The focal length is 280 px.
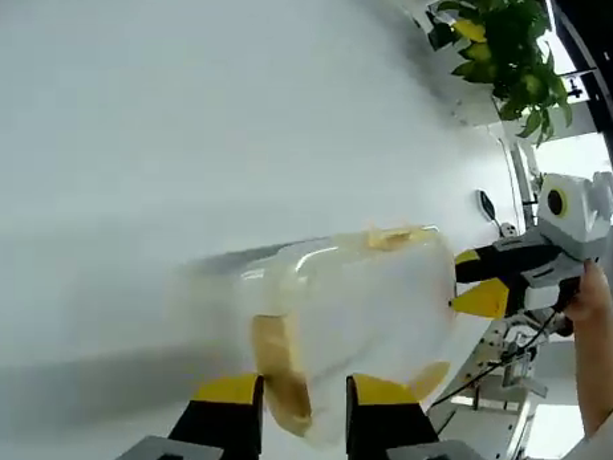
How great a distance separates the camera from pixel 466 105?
0.475 meters

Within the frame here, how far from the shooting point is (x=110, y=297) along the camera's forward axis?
4.84 inches

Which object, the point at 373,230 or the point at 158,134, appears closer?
the point at 158,134

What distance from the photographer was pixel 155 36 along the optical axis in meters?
0.154

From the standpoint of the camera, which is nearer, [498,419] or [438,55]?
[438,55]

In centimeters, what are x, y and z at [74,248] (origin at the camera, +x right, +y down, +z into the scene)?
(-12.5, 0.8, 11.4)

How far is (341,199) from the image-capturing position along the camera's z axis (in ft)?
0.819

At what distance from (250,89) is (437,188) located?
0.314 meters

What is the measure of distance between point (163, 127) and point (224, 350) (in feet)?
0.486

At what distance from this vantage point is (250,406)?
7.9cm

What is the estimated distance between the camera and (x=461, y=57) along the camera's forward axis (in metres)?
0.420

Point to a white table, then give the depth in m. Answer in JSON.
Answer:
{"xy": [85, 117], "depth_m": 0.122}

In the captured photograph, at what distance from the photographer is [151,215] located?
5.76 inches

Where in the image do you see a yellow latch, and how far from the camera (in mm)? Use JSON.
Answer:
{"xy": [280, 362], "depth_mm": 104}

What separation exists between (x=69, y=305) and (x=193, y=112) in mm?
145

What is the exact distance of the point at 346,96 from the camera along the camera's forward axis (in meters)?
0.284

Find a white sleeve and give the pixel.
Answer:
(609, 448)

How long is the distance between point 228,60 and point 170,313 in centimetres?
19.5

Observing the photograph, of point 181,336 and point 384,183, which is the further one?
point 384,183

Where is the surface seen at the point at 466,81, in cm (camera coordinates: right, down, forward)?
(32.0, -30.5, 44.2)
